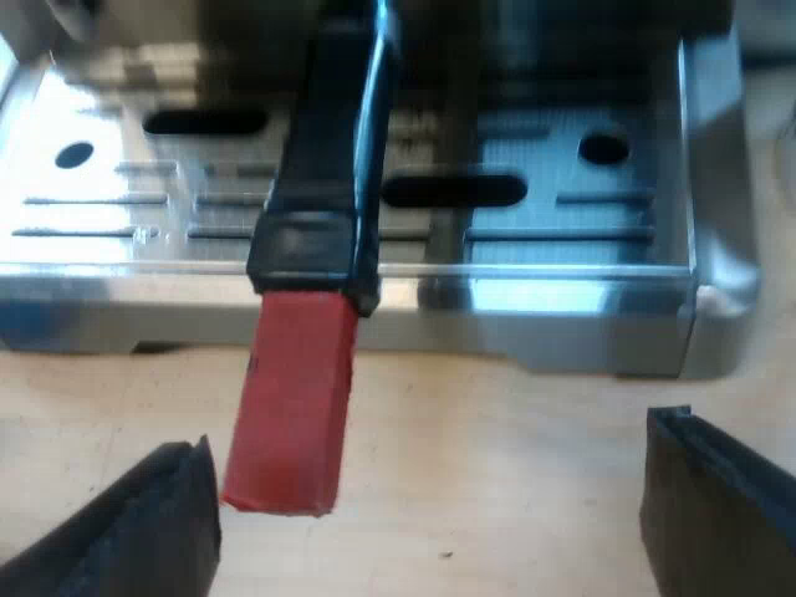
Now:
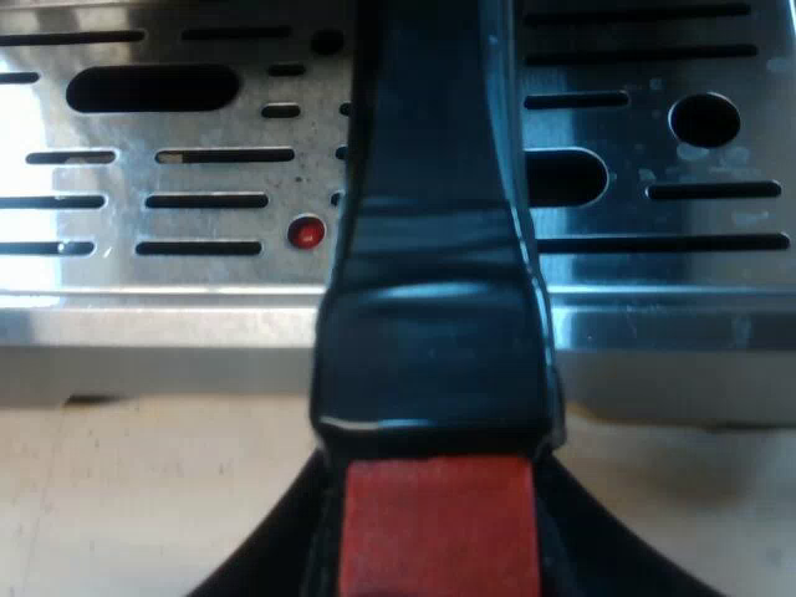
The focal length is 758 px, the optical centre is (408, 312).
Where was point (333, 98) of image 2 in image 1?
hidden
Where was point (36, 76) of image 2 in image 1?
[120, 107]
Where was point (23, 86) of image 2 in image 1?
[111, 115]
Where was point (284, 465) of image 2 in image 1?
hidden
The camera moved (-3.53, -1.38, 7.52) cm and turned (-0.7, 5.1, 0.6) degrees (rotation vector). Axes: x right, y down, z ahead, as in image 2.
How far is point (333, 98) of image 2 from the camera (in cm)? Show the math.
In image 1: hidden, so can't triangulate
Depth by eye ≈ 23.3 cm
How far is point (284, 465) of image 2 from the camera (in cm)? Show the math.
In image 1: hidden, so can't triangulate
Depth by eye ≈ 24.7 cm
